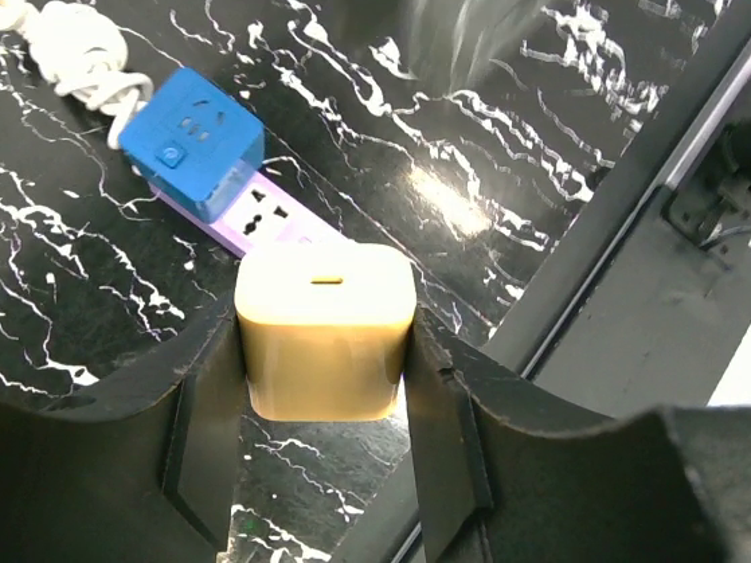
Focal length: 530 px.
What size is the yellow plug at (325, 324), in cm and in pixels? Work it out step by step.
True size ≈ 4.5 cm
Opposite edges: (325, 245), (325, 421)
Apparent size = 421 - 245 = 176 px
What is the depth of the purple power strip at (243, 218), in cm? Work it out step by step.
True size ≈ 5.2 cm
Opposite edges: (224, 245), (271, 181)
Apparent size = sqrt((271 - 224)^2 + (245 - 181)^2) = 79 px
Depth = focal length * true size / apparent size = 530 * 5.2 / 79 = 34.9 cm
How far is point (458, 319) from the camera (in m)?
0.382
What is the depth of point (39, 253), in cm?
34.8
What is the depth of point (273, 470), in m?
0.340
